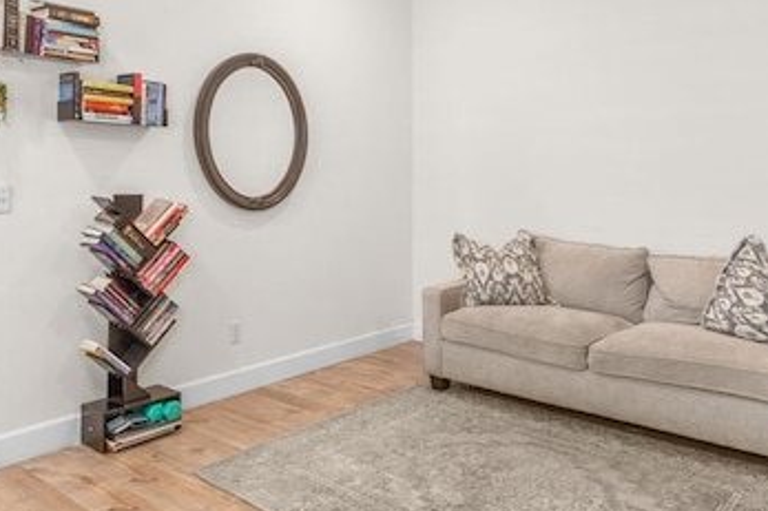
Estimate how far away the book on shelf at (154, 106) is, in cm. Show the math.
Edges: (156, 80), (155, 127)
Real size ~ 23.1 cm
Size in pixels = sqrt((156 - 155)**2 + (127 - 80)**2) = 47 px
Focal length ~ 670 px
Depth = focal length * real size / size in pixels = 670 * 23.1 / 47 = 329.3 cm
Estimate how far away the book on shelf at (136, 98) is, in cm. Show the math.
Edges: (123, 73), (141, 124)
Real size ~ 26.1 cm
Size in pixels = sqrt((141 - 123)**2 + (124 - 73)**2) = 54 px
Depth = focal length * real size / size in pixels = 670 * 26.1 / 54 = 323.8 cm
